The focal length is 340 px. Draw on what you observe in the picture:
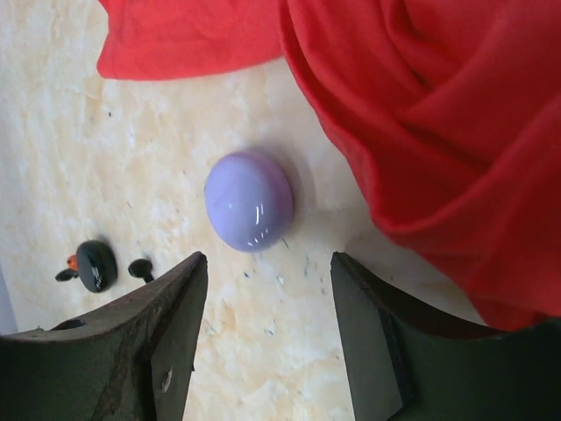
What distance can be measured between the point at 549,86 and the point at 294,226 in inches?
4.40

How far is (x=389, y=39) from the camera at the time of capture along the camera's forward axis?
10.2cm

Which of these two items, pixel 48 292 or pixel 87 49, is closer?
pixel 87 49

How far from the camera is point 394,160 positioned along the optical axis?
104 millimetres

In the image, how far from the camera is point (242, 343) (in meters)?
0.210

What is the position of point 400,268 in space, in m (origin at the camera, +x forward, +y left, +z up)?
(0.135, -0.047, -0.022)

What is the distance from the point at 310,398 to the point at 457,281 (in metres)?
0.121

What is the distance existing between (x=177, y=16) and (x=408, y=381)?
0.196 m

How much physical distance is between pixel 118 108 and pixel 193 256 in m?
0.172

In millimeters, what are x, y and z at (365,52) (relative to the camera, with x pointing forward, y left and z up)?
(105, -26, 49)

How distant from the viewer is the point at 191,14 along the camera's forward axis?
0.174 m

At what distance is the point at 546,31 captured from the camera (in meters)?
0.070

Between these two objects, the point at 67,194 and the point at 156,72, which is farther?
the point at 67,194

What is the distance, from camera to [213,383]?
0.788 ft

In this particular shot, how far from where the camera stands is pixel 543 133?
70 mm

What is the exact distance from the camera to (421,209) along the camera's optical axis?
9.1cm

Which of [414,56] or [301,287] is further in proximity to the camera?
[301,287]

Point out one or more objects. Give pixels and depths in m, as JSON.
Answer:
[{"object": "red cloth", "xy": [421, 115], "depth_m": 0.098}, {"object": "lavender disc", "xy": [247, 211], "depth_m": 0.156}]
